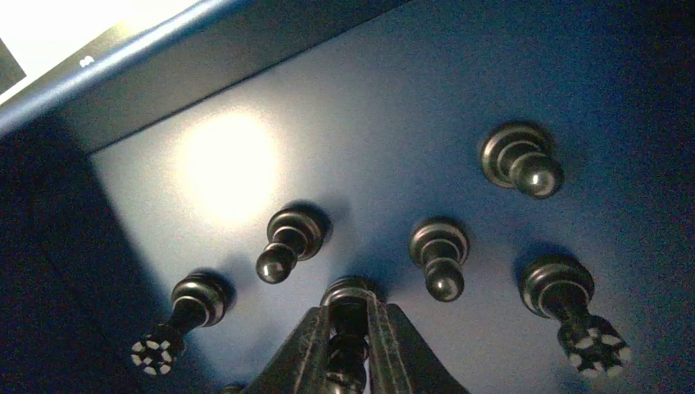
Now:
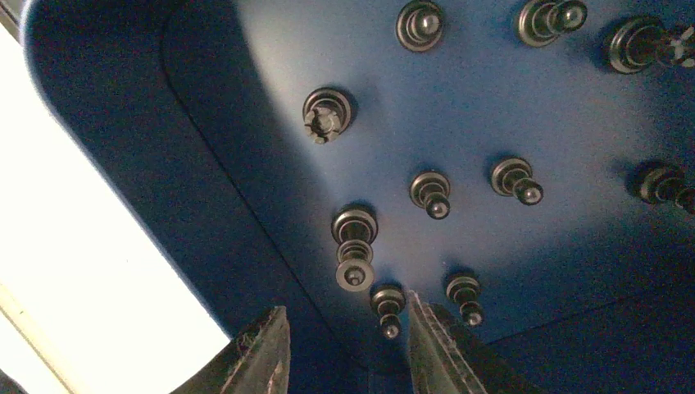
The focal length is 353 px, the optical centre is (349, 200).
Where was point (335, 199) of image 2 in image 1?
[217, 377]
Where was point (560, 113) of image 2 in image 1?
[471, 337]
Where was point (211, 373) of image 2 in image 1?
on the gripper
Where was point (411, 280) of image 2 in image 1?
out of view
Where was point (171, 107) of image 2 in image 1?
[28, 282]
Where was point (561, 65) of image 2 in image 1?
[470, 290]
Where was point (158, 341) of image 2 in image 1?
out of view
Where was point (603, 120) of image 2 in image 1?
[524, 352]
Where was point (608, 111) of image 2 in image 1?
[530, 344]
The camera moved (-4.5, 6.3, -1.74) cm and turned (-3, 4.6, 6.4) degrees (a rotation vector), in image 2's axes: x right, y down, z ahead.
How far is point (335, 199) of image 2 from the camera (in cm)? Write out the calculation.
Same point in image 1: (217, 377)
Lens distortion: small
With the camera's turn undone = (217, 377) rotated by (3, -4.6, -6.4) degrees = (208, 375)
Shift in y = 375 − 199 = 176 px
Pixels from centre = 375 − 200 = 175 px
Depth = (focal length × move down − pixels from centre × move ahead) ÷ shift = (353 × 6.3 − 175 × (-1.74)) ÷ 176 = (2223.9 − (-304.5)) ÷ 176 = 2528.4 ÷ 176 = 14.4 cm
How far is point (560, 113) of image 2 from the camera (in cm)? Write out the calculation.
Same point in image 1: (471, 337)
Lens distortion: small
With the camera's turn undone = (471, 337) rotated by (3, -4.6, -6.4) degrees = (451, 301)
Shift in y = 301 − 113 = 188 px
Pixels from centre = 301 − 200 = 101 px
Depth = (focal length × move down − pixels from centre × move ahead) ÷ shift = (353 × 6.3 − 101 × (-1.74)) ÷ 188 = (2223.9 − (-175.74)) ÷ 188 = 2399.64 ÷ 188 = 12.8 cm
